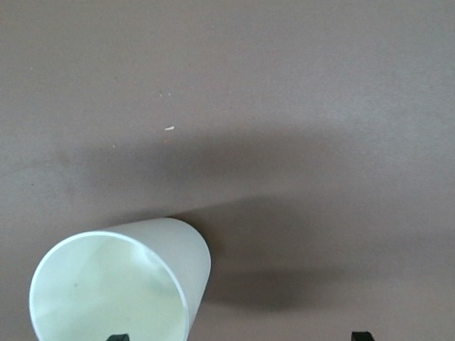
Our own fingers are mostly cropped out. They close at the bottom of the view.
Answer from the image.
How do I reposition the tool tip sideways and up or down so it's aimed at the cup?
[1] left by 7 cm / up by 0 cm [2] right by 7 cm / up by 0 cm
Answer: [1] left by 7 cm / up by 0 cm
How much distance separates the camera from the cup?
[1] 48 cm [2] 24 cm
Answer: [2] 24 cm
